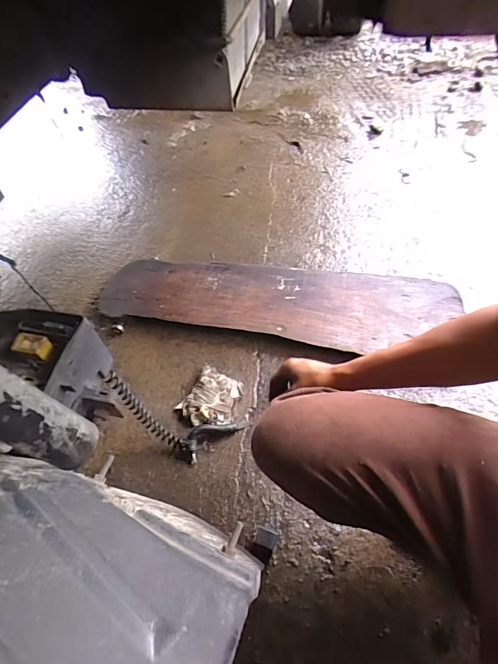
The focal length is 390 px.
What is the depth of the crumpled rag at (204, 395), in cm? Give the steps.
Edges: (226, 375), (191, 426)
Actual size ≈ 13.7 cm
Size in pixels = √((226 − 191)² + (426 − 375)²) = 62 px
Depth = focal length × actual size / size in pixels = 390 × 13.7 / 62 = 86.2 cm
